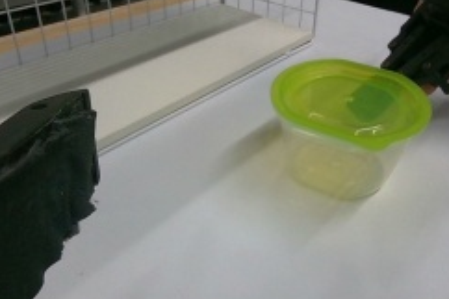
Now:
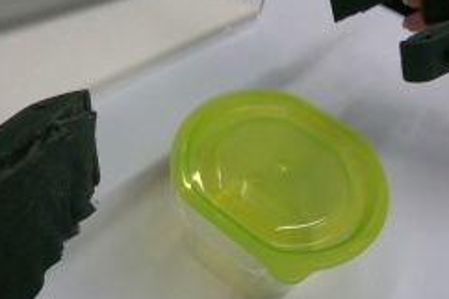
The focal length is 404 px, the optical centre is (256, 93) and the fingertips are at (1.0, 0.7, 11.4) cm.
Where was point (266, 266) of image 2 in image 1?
[356, 144]
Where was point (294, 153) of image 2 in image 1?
[353, 90]
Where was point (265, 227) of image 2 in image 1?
[348, 131]
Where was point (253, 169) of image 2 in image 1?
[329, 103]
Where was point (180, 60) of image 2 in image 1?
[252, 76]
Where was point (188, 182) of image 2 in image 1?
[288, 113]
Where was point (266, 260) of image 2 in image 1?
[355, 141]
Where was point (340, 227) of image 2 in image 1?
[397, 123]
